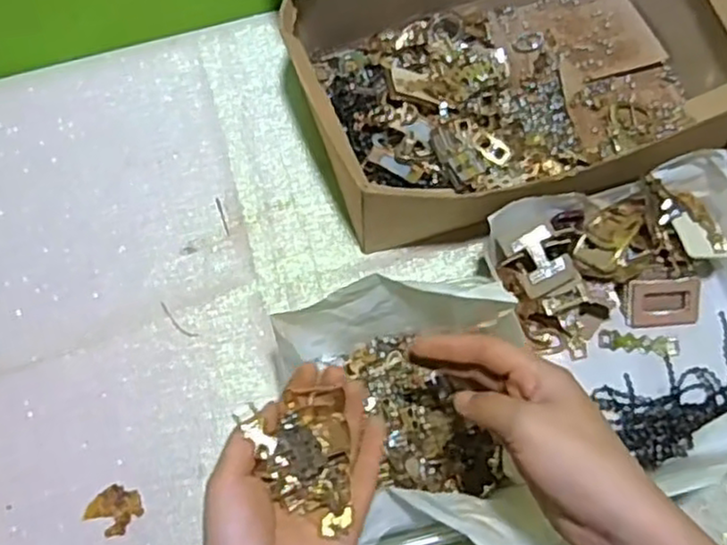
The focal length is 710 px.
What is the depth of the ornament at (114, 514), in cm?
51.7
